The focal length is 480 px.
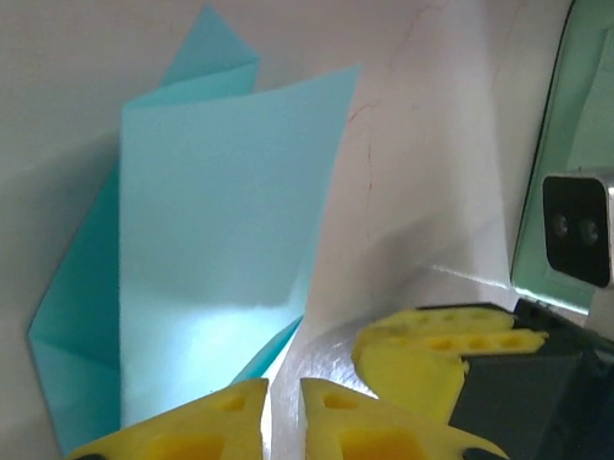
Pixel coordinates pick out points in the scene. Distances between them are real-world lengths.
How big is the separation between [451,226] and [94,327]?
0.731 ft

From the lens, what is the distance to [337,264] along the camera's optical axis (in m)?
0.206

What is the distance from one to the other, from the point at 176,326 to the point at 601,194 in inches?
5.88

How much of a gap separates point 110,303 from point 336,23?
119 mm

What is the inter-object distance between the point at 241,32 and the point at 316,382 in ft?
0.326

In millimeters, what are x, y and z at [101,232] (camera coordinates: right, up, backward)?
(-51, -1, -117)

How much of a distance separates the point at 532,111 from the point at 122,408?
34.7 centimetres

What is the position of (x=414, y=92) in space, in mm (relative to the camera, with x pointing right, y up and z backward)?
(49, 63, -221)

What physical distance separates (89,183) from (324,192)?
0.094 meters

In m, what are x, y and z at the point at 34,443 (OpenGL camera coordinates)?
(-0.069, -0.054, -0.117)

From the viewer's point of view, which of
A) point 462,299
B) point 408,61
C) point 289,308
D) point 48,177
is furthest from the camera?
point 462,299

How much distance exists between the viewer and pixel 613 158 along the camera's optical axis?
13.42 inches

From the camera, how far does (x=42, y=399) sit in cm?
11.6

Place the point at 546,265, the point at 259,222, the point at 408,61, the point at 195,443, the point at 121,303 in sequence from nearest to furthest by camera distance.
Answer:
1. the point at 195,443
2. the point at 121,303
3. the point at 259,222
4. the point at 408,61
5. the point at 546,265

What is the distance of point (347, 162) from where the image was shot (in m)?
0.193

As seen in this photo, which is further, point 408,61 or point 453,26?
point 453,26

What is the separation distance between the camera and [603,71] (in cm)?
35.2

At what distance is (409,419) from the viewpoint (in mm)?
74

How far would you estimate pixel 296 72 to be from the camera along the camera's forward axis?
6.19 inches

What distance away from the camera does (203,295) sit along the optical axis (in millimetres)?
149

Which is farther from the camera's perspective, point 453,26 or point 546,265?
point 546,265

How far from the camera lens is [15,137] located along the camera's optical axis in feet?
0.317

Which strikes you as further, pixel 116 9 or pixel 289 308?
pixel 289 308
